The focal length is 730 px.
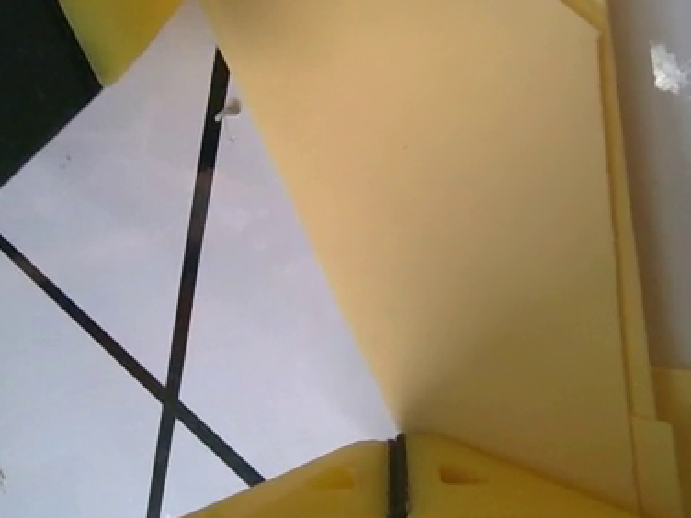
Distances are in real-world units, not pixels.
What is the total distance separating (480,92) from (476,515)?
43 millimetres

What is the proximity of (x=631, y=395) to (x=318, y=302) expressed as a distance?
0.05 m

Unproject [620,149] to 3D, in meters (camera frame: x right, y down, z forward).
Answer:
(0.027, -0.011, 0.070)

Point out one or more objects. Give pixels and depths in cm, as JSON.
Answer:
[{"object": "paper", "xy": [438, 131], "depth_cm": 8.2}]

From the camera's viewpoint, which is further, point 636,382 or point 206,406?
point 206,406

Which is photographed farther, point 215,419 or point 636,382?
point 215,419

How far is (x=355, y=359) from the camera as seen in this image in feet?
0.34

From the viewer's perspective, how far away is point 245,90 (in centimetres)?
10.5

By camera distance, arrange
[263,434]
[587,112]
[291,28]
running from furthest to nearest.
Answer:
[263,434] → [291,28] → [587,112]

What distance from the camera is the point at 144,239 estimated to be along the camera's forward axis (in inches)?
5.18

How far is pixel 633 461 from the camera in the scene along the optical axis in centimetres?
7.6

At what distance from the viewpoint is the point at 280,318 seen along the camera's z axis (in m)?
0.11

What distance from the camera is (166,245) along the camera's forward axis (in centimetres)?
12.7

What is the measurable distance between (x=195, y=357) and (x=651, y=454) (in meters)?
0.08

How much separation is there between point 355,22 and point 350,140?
14mm

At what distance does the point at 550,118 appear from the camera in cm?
7.3

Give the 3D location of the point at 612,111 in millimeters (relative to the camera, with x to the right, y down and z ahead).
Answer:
(26, -15, 70)

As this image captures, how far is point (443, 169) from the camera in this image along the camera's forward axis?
82 millimetres
